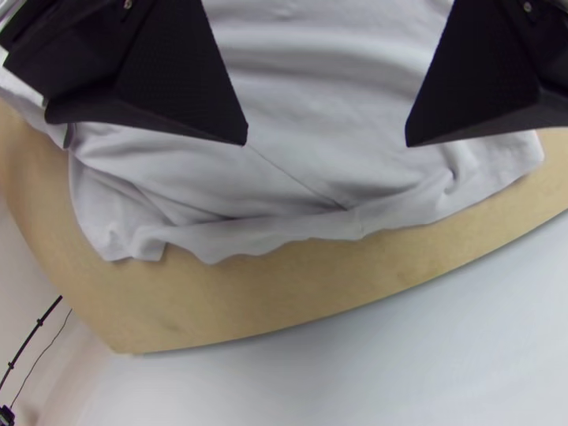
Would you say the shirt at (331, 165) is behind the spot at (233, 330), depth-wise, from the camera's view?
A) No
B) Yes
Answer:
A
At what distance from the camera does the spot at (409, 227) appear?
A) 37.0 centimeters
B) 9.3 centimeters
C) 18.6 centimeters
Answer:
C
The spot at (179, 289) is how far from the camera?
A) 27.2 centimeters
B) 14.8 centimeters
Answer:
A
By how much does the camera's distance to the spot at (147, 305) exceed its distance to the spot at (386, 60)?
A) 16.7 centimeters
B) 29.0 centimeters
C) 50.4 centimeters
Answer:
A
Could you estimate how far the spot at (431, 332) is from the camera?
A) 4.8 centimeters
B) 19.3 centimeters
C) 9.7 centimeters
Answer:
B
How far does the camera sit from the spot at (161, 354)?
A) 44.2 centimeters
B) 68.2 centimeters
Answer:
A
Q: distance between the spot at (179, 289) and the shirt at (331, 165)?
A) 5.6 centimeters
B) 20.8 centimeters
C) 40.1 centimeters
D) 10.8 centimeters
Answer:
B
